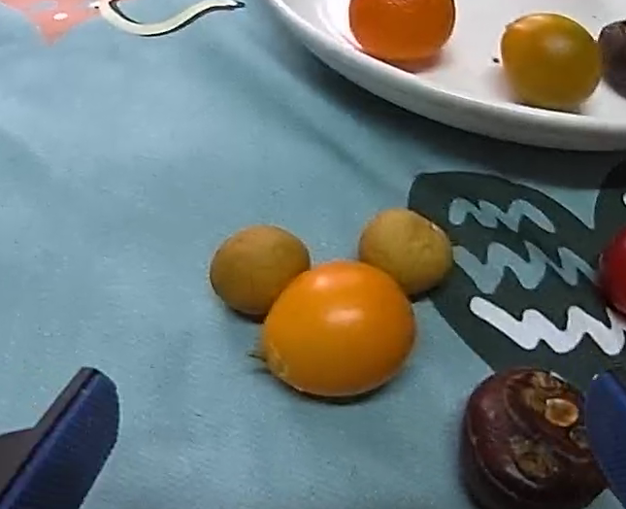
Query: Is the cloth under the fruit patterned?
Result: Yes, it has printed designs
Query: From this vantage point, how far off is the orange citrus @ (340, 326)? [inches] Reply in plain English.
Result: The distance between the lens and the orange citrus @ (340, 326) is 5.7 inches.
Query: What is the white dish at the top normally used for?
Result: Holding or serving food
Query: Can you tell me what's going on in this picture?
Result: A gripper with dark blue fingertips is over a blue-green patterned cloth, with a shiny orange fruit touching two small tan round ones, a dark brownish-purple item nearby, and a white plate holding more round items.
